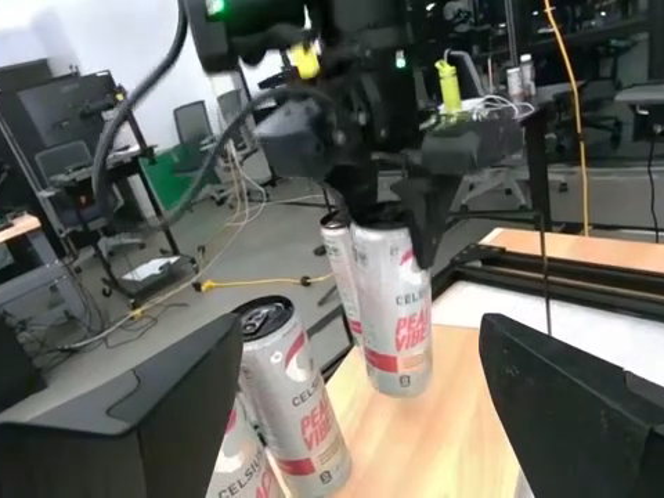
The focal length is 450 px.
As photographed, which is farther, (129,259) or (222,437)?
(129,259)

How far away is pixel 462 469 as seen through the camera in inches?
13.35

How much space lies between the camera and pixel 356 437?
15.49 inches

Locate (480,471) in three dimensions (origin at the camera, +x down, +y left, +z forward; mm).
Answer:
(166, -110, 334)

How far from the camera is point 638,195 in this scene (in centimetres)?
252.8

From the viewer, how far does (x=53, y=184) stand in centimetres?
293.0

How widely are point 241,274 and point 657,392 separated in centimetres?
303.8

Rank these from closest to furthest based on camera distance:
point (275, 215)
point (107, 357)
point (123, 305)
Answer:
point (107, 357) < point (123, 305) < point (275, 215)

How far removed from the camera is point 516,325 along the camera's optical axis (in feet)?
0.32

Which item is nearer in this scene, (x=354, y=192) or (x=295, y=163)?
(x=295, y=163)

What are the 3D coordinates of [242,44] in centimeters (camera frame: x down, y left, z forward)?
(-12.4, 5.5, 27.1)

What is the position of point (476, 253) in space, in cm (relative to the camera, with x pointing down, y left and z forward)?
(0.8, -22.0, 69.1)

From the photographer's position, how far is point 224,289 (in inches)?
114.60

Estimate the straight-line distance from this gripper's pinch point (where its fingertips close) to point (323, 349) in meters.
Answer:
1.98

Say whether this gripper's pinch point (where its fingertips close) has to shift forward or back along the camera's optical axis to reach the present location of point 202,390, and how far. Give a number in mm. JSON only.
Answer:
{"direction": "back", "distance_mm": 32}

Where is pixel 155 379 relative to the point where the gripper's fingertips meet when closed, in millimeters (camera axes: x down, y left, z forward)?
(1, 34, -40)

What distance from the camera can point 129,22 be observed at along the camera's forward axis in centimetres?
418.7

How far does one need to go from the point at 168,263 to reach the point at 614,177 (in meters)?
3.03

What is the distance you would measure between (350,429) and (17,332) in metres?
2.59

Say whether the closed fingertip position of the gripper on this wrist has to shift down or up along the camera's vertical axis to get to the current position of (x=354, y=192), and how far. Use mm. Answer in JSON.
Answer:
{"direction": "up", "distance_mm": 62}

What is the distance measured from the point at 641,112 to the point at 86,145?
352.6cm

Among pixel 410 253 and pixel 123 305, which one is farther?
pixel 123 305

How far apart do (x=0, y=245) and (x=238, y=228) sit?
1820 millimetres

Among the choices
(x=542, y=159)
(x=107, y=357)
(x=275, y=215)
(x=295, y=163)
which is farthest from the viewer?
(x=275, y=215)

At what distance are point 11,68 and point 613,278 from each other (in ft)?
15.63

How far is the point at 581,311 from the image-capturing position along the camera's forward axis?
1.757 feet

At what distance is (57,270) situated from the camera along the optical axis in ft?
8.47
